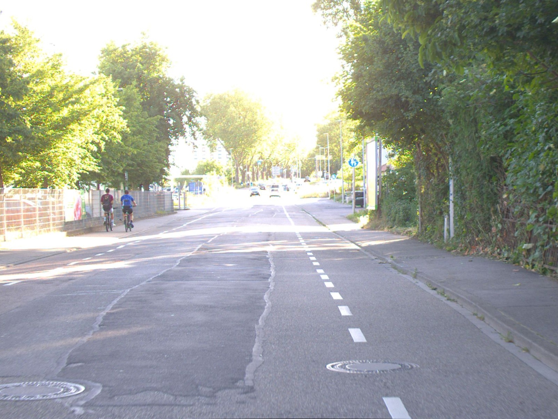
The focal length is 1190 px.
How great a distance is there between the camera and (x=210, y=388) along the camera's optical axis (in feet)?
29.1

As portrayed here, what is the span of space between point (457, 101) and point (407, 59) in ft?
8.85

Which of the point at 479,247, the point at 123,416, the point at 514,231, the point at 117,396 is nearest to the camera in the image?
the point at 123,416

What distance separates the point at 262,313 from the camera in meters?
13.8

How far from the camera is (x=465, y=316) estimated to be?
1339 centimetres

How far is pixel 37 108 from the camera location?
37.9 meters

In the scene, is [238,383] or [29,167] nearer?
[238,383]

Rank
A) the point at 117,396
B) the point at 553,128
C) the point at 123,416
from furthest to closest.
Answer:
the point at 553,128 → the point at 117,396 → the point at 123,416

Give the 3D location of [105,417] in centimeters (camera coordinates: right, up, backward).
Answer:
(-112, -133, -774)

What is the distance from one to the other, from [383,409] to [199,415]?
1.24 metres

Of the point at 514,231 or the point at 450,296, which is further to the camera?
the point at 514,231

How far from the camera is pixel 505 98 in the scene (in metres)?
22.1

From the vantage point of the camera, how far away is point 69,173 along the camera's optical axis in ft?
149

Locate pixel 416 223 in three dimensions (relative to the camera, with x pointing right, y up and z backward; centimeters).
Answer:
(485, -50, -4214)

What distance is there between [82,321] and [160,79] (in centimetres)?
6762

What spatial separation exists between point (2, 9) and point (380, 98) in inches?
421

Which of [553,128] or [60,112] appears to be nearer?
[553,128]

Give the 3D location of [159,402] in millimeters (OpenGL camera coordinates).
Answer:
(-821, -1318, -8258)

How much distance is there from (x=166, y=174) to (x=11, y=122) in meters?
43.9

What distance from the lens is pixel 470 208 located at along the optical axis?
2618 centimetres

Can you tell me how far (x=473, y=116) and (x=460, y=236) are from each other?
5776 millimetres

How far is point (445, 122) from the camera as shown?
2711cm

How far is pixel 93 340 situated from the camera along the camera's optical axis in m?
11.6
